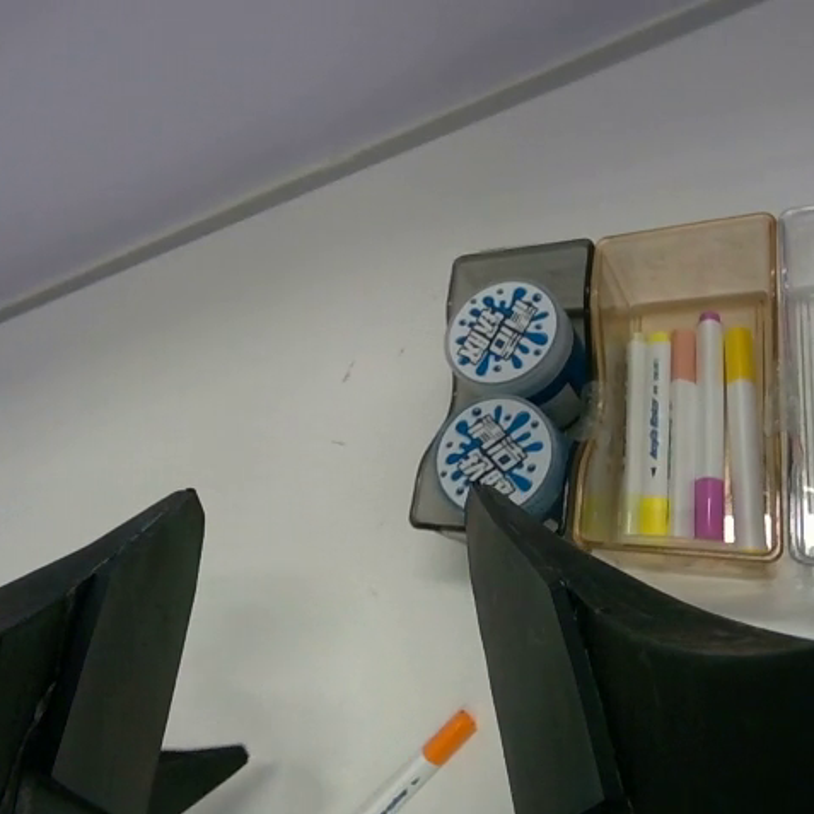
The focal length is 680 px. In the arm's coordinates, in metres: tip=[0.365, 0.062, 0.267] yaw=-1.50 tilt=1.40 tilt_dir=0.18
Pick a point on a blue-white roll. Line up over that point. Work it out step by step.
Blue-white roll: pixel (511, 345)
Where the gripper would land: (607, 651)
Gap right in the image ~ -0.003 m
Gap up in the image ~ 0.136 m
Image right, in the arm's axes = (cos(yaw), sin(yaw)) = (cos(-1.50), sin(-1.50)) = (0.071, -0.997)
Image up, in the arm's axes = (-sin(yaw), cos(yaw)) = (0.997, 0.071)
Move = gap right * image right + gap up * image up = -0.003 * (0.071, -0.997) + 0.136 * (0.997, 0.071) = (0.135, 0.013) m
Target = tip + move = (0.365, 0.062) + (0.135, 0.013) = (0.500, 0.075) m
Length of the move = sqrt(0.135**2 + 0.013**2) = 0.136 m
Lined up already (within 0.02 m)? 0.136 >= 0.02, so no
